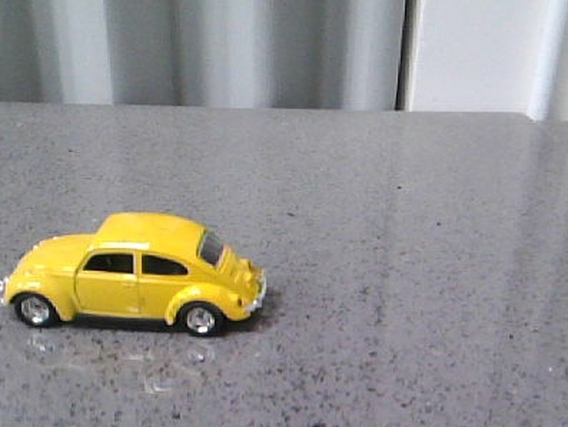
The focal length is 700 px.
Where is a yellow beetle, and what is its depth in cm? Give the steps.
Position in the image: (155, 265)
Opposite edges: (17, 265), (264, 279)
Size in the image = √((264 − 17)² + (279 − 265)²) = 247 px
True size ≈ 10.5 cm
Distance = focal length × true size ÷ size in the image = 700 × 10.5 ÷ 247 = 29.8 cm
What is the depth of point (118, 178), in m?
0.46
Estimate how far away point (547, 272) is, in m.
0.37
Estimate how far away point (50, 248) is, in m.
0.31
